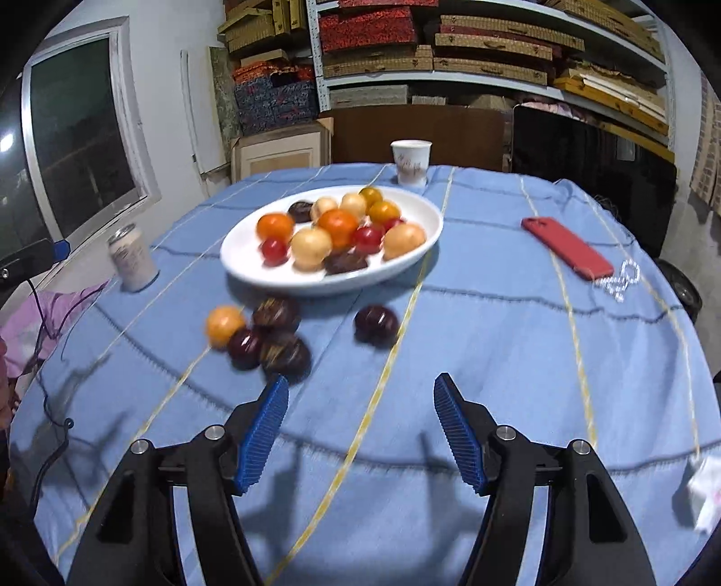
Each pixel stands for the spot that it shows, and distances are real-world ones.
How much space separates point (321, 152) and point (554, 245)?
1.242 m

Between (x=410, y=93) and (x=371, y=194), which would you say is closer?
(x=371, y=194)

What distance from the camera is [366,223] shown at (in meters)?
0.347

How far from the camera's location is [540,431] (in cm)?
13.8

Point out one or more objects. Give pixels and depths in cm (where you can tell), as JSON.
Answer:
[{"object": "white plate", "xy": [243, 261]}, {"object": "orange fruit", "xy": [223, 325], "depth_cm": 20.8}, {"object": "red phone", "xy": [566, 247], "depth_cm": 28.4}, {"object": "drink can", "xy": [131, 259], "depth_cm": 28.5}, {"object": "paper cup", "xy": [410, 161], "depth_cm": 44.0}, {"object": "beaded strap", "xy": [620, 281]}]

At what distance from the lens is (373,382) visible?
0.187m

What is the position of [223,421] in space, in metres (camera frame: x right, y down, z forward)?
(-0.100, 0.081, 0.169)

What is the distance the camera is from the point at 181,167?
3.677 ft

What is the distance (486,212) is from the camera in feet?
1.246

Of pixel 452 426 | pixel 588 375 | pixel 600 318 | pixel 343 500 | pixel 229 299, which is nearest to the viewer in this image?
pixel 452 426

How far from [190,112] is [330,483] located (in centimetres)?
172.2

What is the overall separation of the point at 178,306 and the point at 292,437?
8.74 inches

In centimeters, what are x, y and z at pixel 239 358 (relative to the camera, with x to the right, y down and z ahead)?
(-9.3, 3.8, 19.3)

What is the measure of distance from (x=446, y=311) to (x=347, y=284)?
8.7 cm

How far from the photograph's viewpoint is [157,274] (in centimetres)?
34.4

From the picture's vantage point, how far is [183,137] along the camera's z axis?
3.449 feet

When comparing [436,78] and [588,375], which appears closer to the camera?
[588,375]

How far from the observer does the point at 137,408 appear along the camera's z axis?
0.173 meters
